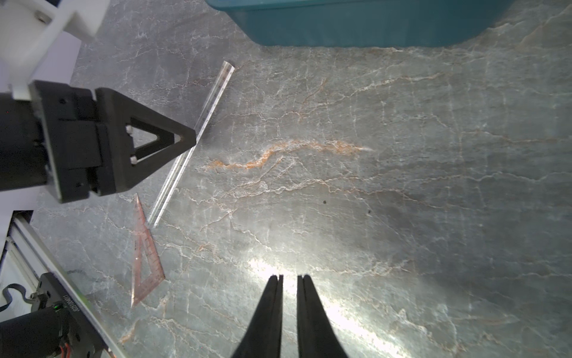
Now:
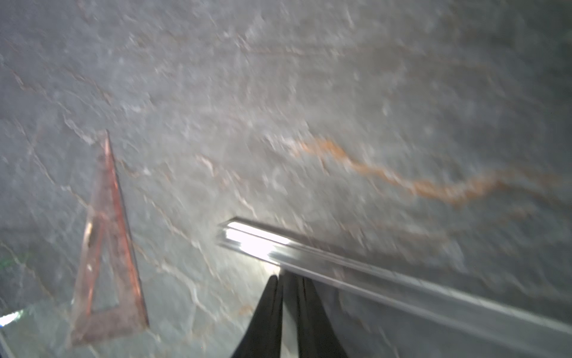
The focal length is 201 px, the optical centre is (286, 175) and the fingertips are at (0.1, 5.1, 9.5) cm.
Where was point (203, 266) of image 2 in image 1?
[182, 236]
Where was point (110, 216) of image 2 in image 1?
[142, 231]
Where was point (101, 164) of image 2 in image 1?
[136, 209]
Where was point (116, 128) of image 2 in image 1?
[140, 190]
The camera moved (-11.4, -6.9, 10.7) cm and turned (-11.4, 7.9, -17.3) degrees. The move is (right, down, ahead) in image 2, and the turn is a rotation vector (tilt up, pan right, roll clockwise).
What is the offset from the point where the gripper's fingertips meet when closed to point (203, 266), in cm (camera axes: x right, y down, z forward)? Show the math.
Match in image 1: (182, 236)
Lens distortion: small
Without the rotation = (182, 236) rotated by (11.4, -7.9, 17.3) degrees = (139, 159)
Disparity in y = 159 - 266 = -107 px
Pixels from centre = 159 - 175 = -16 px
Depth = (focal length × move down - pixels from centre × move ahead) / disparity = (201 × (-6.9) - (-16) × 10.7) / (-107) = (-1386.9 - (-171.2)) / (-107) = -1215.7 / (-107) = 11.4 cm
Right of the camera ≈ -4.7 cm
Down from the camera ≈ 4.8 cm
From the fingertips = (right, down, depth) - fingertips = (-4.7, 4.8, 11.4) - (0.1, 5.1, 9.5) = (-4.8, -0.3, 1.9) cm
Between the fingers? no
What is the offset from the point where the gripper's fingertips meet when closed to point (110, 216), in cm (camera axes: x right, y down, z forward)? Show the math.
Match in image 1: (142, 231)
Lens distortion: small
Without the rotation = (142, 231) rotated by (11.4, -7.9, 17.3) degrees = (93, 140)
Disparity in y = 140 - 216 = -76 px
Pixels from centre = 140 - 175 = -35 px
Depth = (focal length × move down - pixels from centre × move ahead) / disparity = (201 × (-6.9) - (-35) × 10.7) / (-76) = (-1386.9 - (-374.5)) / (-76) = -1012.4 / (-76) = 13.3 cm
Right of the camera = (x - centre x) × depth / focal length = (110 - 286) × 13.3 / 201 = -11.6 cm
Down from the camera = (y - centre y) × depth / focal length = (216 - 175) × 13.3 / 201 = 2.7 cm
From the fingertips = (right, down, depth) - fingertips = (-11.6, 2.7, 13.3) - (0.1, 5.1, 9.5) = (-11.7, -2.4, 3.8) cm
Between the fingers? no
